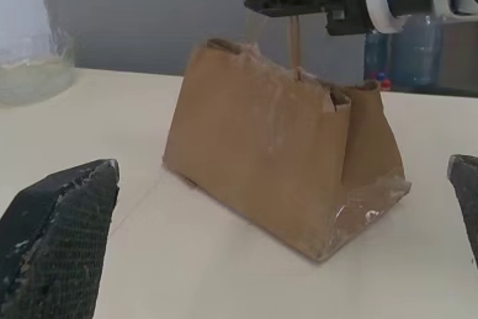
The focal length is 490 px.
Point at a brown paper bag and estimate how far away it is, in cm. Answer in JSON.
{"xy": [299, 154], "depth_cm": 35.3}
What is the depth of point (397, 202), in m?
0.417
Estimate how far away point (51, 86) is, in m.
0.715
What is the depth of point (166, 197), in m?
0.450
